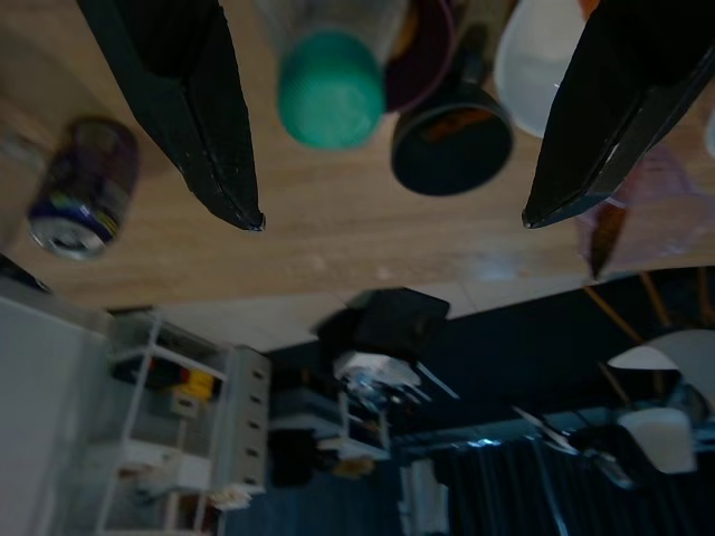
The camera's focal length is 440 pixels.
A gripper closing on the black cup needs an opening of about 9.5 cm.
A ruler laid along the purple drink can would read about 13.3 cm.
Taking depth into account, the purple drink can and the teal-capped bottle are 32.8 cm apart.
